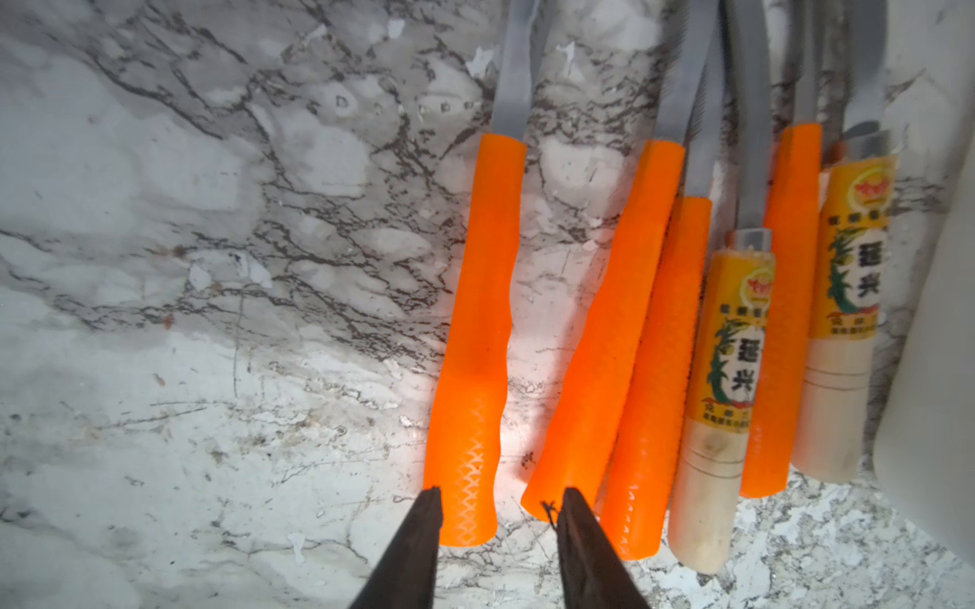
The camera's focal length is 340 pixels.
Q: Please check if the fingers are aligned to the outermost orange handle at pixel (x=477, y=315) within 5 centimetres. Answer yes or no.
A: Yes
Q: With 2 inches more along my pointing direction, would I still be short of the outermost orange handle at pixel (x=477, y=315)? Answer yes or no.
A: No
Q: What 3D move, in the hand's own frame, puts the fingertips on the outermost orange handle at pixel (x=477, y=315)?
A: Left: 0.5 centimetres; up: 3.4 centimetres; forward: 4.1 centimetres
